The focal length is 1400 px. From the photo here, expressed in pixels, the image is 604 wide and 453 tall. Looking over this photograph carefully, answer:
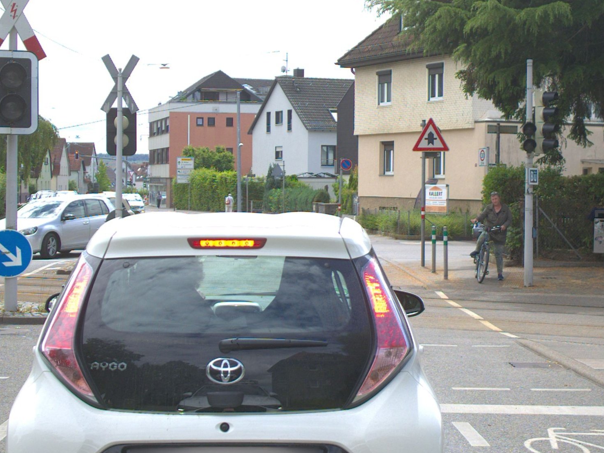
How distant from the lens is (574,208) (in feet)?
111

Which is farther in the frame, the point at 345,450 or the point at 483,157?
the point at 483,157

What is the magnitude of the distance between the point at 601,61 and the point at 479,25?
4.08 metres

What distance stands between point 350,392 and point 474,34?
22283 mm

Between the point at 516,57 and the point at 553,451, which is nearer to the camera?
the point at 553,451

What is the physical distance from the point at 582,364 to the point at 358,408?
30.4 feet

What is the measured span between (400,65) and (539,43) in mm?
29537

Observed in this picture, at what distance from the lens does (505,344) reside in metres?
16.4

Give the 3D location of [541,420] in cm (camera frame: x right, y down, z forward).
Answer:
(174, 140, 1022)

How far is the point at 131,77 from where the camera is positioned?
29583 millimetres

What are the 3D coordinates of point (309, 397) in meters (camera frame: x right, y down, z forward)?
(0.03, 0.60, 4.92)

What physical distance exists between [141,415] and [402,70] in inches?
2026

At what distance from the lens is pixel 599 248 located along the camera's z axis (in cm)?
2833

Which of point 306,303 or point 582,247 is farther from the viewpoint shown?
point 582,247

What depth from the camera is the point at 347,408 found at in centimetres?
501

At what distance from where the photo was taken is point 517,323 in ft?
64.3

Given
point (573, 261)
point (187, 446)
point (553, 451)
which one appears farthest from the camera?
point (573, 261)

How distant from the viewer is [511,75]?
26.1 metres

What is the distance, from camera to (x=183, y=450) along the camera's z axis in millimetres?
4928

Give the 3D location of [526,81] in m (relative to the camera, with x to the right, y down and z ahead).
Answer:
(4.91, -3.14, 30.67)

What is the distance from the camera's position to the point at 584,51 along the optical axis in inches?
1028

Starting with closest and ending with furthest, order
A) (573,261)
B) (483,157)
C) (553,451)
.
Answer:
(553,451)
(573,261)
(483,157)

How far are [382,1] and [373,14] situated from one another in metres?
0.35
